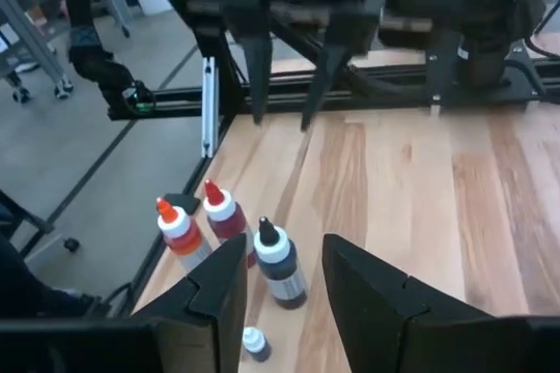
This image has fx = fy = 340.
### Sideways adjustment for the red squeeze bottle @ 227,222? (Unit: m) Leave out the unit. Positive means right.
-0.034

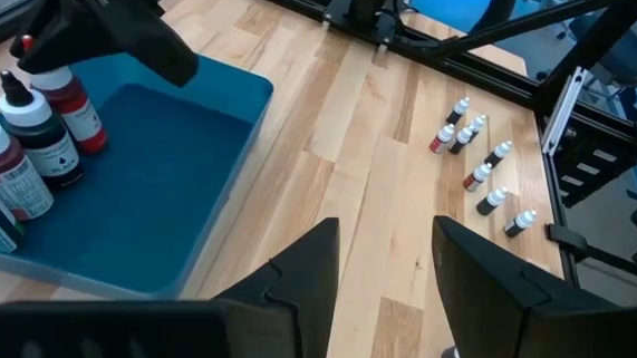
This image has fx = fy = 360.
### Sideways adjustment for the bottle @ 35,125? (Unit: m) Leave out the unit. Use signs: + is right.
-0.253

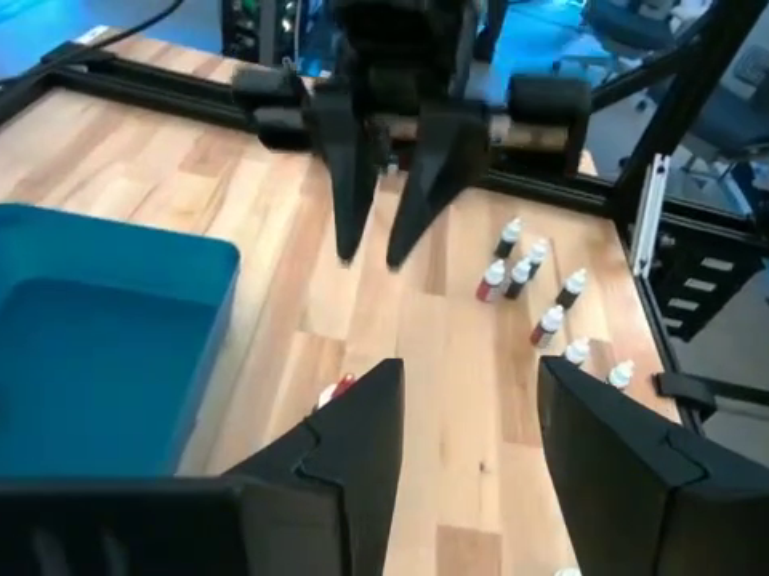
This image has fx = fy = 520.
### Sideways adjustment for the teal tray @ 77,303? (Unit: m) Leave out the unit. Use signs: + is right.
-0.294

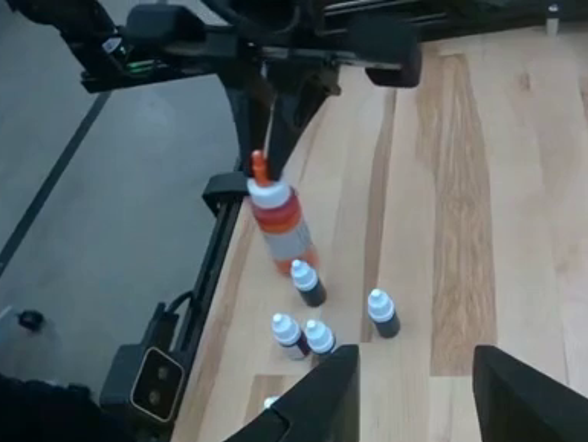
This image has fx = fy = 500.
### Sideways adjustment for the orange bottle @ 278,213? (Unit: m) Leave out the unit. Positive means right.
-0.075

